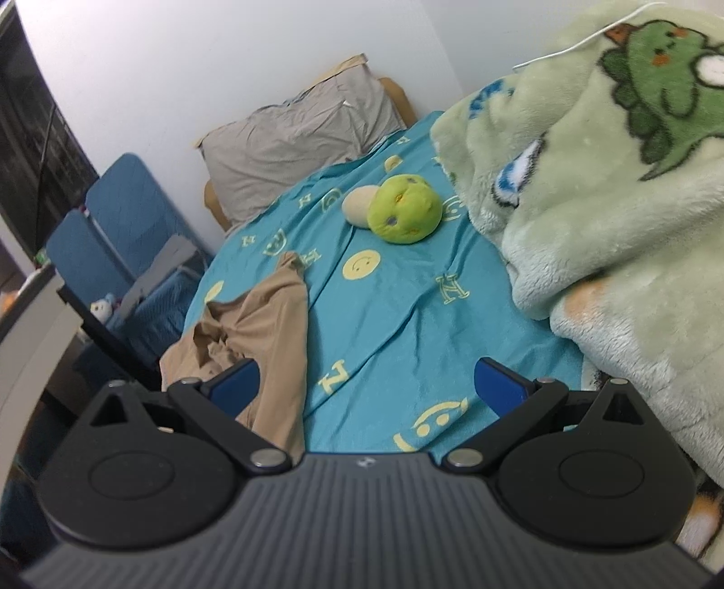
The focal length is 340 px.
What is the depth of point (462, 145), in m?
0.360
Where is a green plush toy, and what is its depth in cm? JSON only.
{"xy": [402, 208], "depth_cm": 51.7}
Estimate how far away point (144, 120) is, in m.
1.033
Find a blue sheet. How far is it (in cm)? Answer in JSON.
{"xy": [398, 307], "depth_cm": 43.2}
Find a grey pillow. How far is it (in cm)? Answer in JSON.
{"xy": [298, 136], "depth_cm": 99.4}
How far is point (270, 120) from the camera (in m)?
1.013
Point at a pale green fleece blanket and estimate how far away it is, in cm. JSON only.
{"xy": [611, 181], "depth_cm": 17.2}
